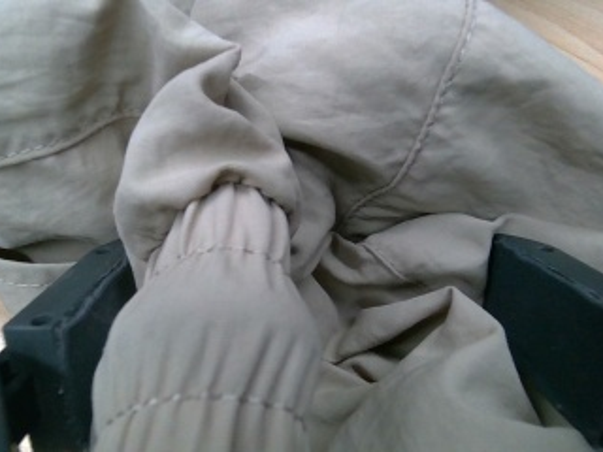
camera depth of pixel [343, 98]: 3 inches
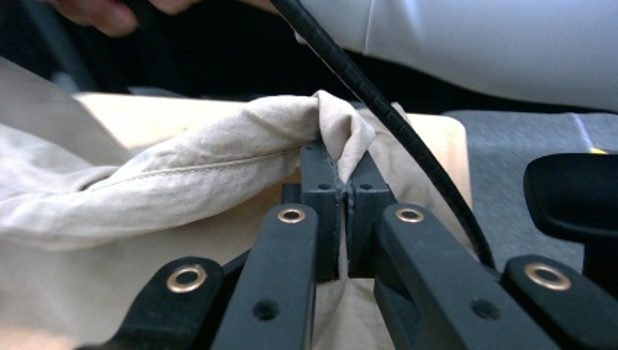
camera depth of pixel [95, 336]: 10 inches
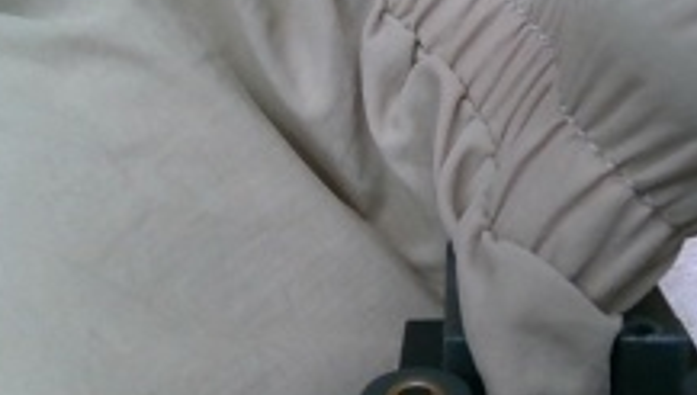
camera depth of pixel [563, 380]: 3 inches
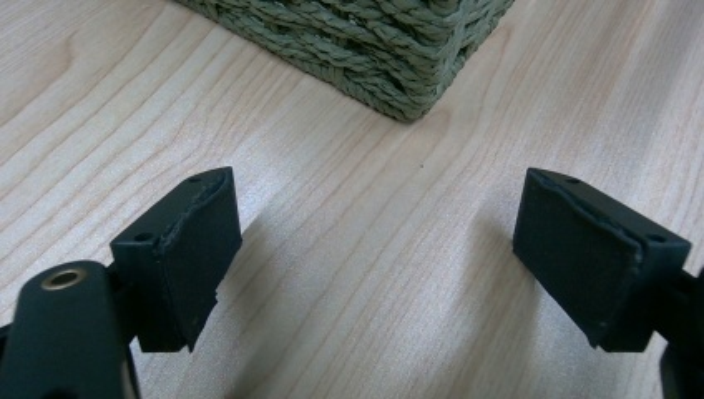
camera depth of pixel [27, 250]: 4 inches
